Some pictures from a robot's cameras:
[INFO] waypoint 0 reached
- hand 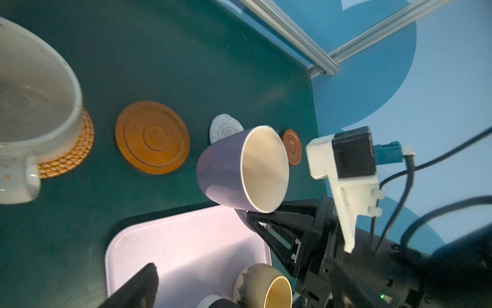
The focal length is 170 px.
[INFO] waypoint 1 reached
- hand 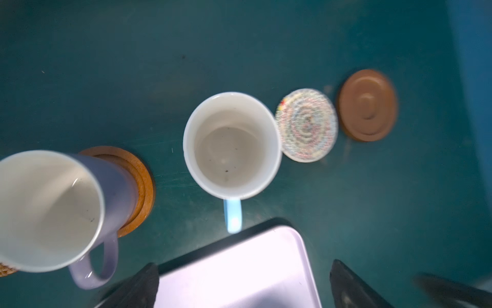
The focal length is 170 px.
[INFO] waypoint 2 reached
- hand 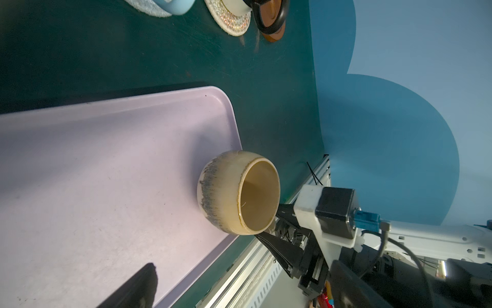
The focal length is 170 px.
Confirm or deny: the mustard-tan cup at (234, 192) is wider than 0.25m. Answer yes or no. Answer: No
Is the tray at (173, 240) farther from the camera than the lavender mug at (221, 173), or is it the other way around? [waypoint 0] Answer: The tray is the farther one.
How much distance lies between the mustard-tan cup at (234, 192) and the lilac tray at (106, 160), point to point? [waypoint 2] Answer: Roughly 0.126m.
